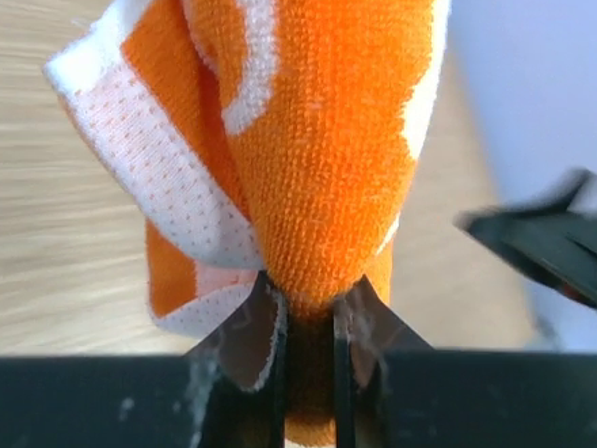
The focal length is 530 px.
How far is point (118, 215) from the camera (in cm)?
42.7
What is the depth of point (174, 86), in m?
0.111
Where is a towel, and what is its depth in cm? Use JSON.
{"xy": [251, 86], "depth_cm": 10.1}
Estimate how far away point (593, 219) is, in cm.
32.9
